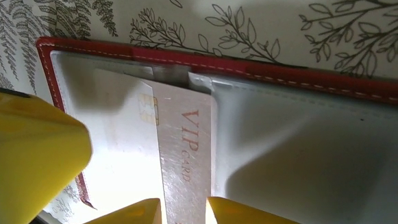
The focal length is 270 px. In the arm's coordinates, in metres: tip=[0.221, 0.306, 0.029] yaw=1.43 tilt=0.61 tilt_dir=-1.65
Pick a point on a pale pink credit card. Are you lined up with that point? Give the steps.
Pale pink credit card: at (189, 151)
Spot straight below the gripper: (204, 186)
Offset right in the picture: about -0.006 m
Offset up in the picture: about 0.015 m
Picture right, in the arm's axes = (cos(yaw), sin(yaw)) = (cos(1.43), sin(1.43)) = (0.140, 0.990)
Picture up, in the arm's axes = (-sin(yaw), cos(yaw)) = (-0.990, 0.140)
Move = offset right * picture right + offset up * picture up = -0.006 * (0.140, 0.990) + 0.015 * (-0.990, 0.140) = (-0.016, -0.004) m
New position = tip + move = (0.221, 0.306) + (-0.016, -0.004) = (0.205, 0.302) m
Length of the move = sqrt((-0.016)^2 + (-0.004)^2) = 0.016 m
Lined up (within 0.02 m)? 0.016 < 0.02, so yes
